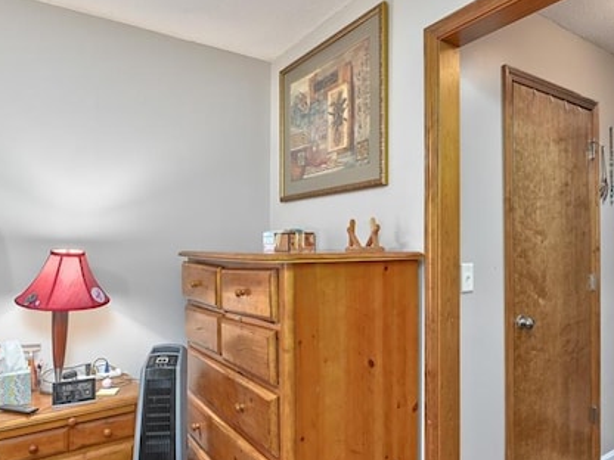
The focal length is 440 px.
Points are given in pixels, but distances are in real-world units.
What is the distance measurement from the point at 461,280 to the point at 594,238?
1159 millimetres

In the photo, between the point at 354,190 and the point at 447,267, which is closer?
the point at 447,267

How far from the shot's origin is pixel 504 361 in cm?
188

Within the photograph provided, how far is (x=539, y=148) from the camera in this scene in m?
2.08

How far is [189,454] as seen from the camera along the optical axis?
2.15 meters

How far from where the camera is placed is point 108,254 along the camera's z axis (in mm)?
2322

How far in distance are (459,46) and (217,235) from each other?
5.37ft

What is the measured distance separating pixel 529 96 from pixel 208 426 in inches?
82.5

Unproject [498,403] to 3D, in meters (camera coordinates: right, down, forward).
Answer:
(0.84, 0.76, 1.86)

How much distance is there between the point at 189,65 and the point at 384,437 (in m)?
2.16

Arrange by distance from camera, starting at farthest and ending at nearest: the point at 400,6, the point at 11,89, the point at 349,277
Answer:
the point at 11,89 > the point at 400,6 > the point at 349,277

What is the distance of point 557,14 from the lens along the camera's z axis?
209cm

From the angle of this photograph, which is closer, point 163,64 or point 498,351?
point 498,351

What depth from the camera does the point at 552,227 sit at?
2.12 metres

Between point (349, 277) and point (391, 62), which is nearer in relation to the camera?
point (349, 277)

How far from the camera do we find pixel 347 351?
149 cm

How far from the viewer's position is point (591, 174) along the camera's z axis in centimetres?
234

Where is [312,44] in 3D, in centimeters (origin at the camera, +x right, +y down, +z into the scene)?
(3, -100, 239)

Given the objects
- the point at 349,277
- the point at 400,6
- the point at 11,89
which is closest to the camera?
the point at 349,277

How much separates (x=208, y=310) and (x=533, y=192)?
1.60m

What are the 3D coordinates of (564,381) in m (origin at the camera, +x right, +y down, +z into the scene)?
(1.31, 0.77, 2.14)

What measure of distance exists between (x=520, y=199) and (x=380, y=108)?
2.58 ft

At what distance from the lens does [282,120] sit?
265cm
